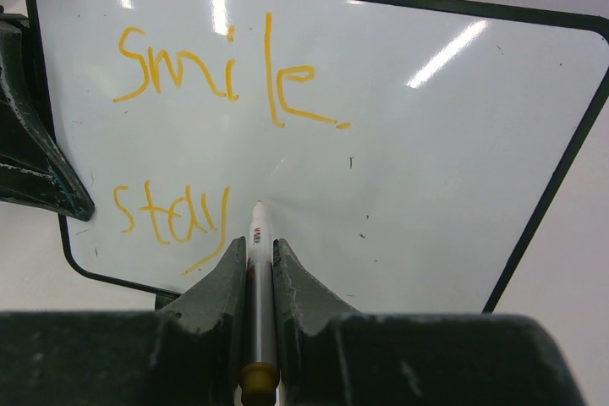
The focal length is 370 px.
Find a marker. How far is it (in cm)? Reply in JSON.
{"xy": [260, 371], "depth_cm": 7.9}
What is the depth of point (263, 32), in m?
0.211
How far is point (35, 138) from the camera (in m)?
0.245
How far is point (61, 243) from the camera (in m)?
0.312
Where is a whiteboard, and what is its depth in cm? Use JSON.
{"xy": [379, 116], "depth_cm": 22.0}
